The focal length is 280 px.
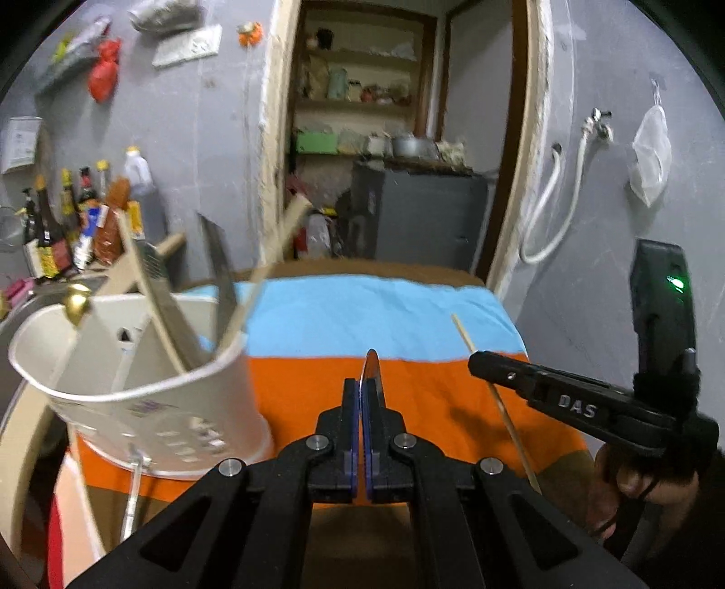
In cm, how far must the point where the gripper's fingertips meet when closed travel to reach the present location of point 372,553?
12.0

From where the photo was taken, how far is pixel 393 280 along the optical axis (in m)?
0.404

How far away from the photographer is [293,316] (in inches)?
12.50

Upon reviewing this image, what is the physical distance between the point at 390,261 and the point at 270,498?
1.129 m

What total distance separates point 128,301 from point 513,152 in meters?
0.946

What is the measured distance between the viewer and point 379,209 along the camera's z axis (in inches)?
39.76

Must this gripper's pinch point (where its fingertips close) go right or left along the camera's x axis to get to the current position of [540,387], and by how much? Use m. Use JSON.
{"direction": "right", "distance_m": 0.106}

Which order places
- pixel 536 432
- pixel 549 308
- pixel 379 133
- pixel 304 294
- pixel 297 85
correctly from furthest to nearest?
pixel 379 133
pixel 297 85
pixel 549 308
pixel 304 294
pixel 536 432

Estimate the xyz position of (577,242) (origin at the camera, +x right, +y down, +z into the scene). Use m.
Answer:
(0.631, -0.212, 0.600)

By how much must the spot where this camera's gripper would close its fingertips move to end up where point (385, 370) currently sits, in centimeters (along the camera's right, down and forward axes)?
(2.8, 2.1, 14.4)

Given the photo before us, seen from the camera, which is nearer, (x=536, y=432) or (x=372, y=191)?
(x=536, y=432)

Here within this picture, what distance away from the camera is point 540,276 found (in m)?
0.776

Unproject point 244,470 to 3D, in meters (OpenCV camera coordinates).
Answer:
(-0.032, 0.043, 0.064)

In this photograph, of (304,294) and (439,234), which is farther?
(439,234)

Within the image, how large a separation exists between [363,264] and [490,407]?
0.938 ft

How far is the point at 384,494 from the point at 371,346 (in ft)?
0.773

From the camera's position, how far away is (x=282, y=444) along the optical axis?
20.0cm

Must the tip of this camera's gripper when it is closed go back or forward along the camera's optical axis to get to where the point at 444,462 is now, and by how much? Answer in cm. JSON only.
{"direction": "back", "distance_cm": 6.3}

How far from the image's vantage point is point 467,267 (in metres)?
1.232

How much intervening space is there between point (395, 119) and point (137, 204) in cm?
177.7

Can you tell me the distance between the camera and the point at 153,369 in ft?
0.416

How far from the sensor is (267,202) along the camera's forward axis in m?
0.607

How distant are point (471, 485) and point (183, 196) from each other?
0.745 metres

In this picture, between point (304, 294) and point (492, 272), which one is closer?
point (304, 294)

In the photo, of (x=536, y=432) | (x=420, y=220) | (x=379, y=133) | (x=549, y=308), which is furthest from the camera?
(x=379, y=133)

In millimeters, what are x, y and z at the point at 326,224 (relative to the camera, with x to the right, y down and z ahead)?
(-185, -539, 1586)

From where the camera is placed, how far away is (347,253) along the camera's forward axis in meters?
1.608
